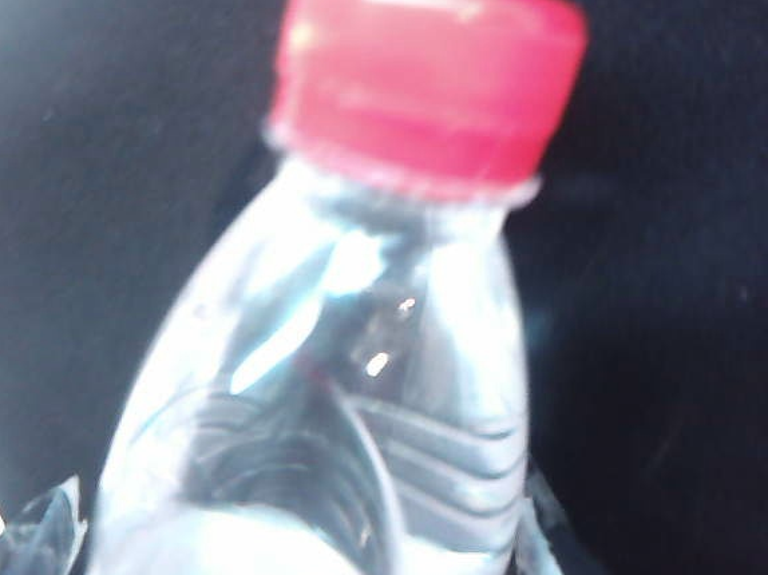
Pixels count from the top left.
What's the distance from my viewpoint to the bottle at (398, 482), in inches?
=> about 3.8 inches
Is the gripper more to the left than the bottle at (398, 482) is?
=> yes
